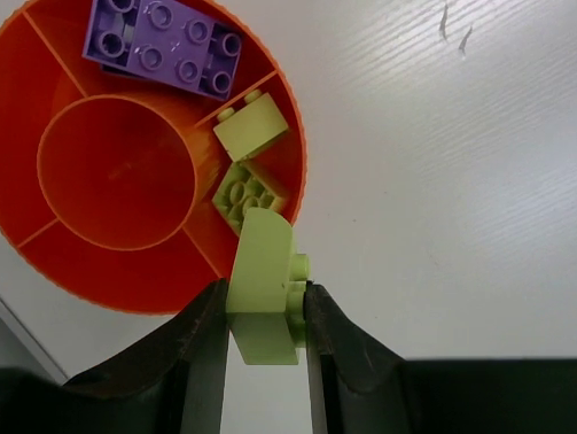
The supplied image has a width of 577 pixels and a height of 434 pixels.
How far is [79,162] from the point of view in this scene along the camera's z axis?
7.76 inches

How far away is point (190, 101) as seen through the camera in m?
0.20

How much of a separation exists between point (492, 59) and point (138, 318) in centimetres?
29.3

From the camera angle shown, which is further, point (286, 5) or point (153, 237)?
point (286, 5)

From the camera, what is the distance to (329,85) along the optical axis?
278 mm

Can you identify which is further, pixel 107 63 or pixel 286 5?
pixel 286 5

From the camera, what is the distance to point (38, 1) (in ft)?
0.58

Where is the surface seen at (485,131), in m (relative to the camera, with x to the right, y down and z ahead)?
(0.125, -0.054, 0.285)

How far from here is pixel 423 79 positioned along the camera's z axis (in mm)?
277

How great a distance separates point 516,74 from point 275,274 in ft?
0.72

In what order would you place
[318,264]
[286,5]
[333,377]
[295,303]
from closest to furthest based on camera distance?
[333,377]
[295,303]
[286,5]
[318,264]

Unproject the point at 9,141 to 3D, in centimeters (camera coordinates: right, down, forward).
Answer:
(-13.1, -3.5, 21.2)

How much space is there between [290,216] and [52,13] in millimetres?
131

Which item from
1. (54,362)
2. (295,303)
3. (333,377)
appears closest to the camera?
(333,377)

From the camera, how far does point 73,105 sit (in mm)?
166

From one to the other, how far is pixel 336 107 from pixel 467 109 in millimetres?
82

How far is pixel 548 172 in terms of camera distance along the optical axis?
29.3 cm

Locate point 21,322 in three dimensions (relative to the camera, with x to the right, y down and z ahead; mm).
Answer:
(-200, 78, 330)

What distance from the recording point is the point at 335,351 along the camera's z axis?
8.6cm

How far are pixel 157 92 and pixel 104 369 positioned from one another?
5.69 inches

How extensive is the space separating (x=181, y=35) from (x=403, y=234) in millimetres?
193

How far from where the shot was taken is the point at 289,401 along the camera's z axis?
34.8cm
